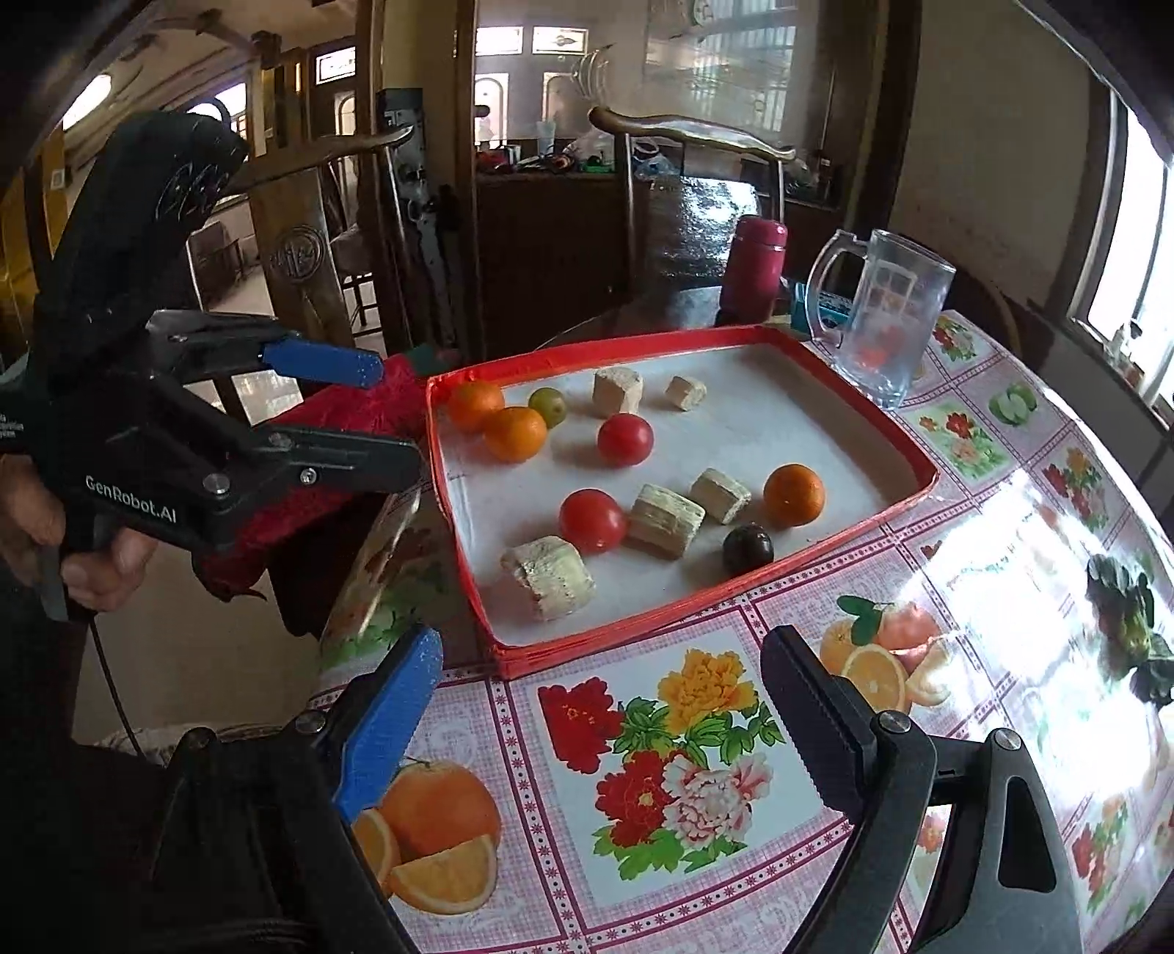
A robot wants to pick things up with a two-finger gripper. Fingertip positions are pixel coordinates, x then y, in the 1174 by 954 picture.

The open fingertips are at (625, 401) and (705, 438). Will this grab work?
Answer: No

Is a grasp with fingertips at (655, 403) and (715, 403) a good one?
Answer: Yes

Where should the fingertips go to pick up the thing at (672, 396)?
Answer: [[651, 401], [718, 401]]

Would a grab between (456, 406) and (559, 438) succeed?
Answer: No

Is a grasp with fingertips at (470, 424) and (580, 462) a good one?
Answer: Yes

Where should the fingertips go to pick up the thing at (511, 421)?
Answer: [[463, 434], [577, 463]]

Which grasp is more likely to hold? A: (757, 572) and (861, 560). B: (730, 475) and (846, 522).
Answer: B

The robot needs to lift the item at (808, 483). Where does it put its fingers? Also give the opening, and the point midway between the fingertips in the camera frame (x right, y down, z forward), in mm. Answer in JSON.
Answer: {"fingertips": [[738, 506], [832, 512]], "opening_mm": 61, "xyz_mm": [108, 2, 242]}

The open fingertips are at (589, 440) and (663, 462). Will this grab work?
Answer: Yes

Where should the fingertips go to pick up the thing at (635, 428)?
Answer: [[571, 461], [672, 444]]

